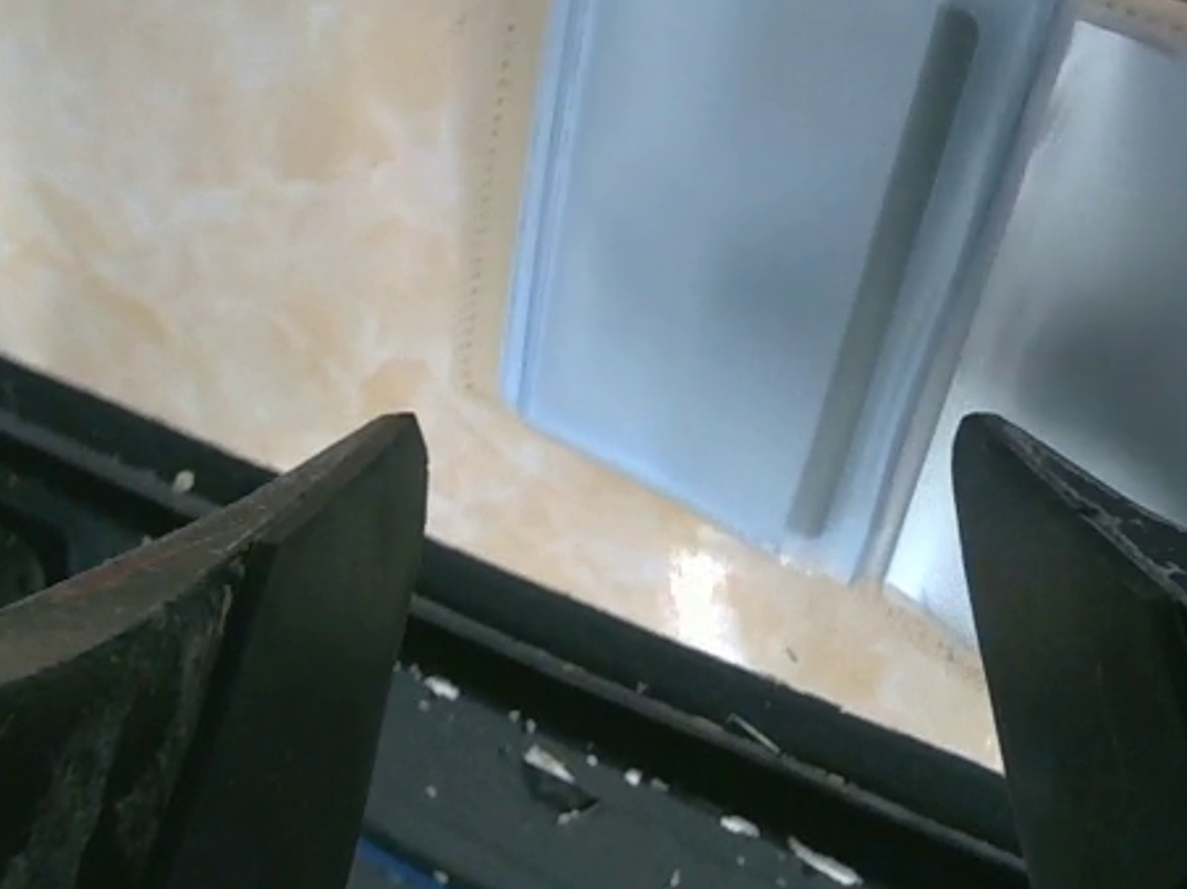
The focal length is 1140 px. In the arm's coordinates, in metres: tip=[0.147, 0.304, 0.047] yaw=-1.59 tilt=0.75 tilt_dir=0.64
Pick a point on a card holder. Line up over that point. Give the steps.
Card holder: at (1180, 300)
Going straight down, the gripper lands at: (774, 374)
Offset right in the image ≈ 0.054 m
Offset up in the image ≈ 0.018 m
Image right, in the arm's axes = (cos(yaw), sin(yaw)) = (cos(-1.59), sin(-1.59)) = (-0.019, -1.000)
Image up, in the arm's axes = (-sin(yaw), cos(yaw)) = (1.000, -0.019)
Move = offset right * image right + offset up * image up = 0.054 * (-0.019, -1.000) + 0.018 * (1.000, -0.019) = (0.017, -0.054) m
New position = tip + move = (0.147, 0.304) + (0.017, -0.054) = (0.164, 0.250) m
Length of the move = sqrt(0.017^2 + (-0.054)^2) = 0.057 m
Already lined up (within 0.02 m)? 0.057 >= 0.02, so no
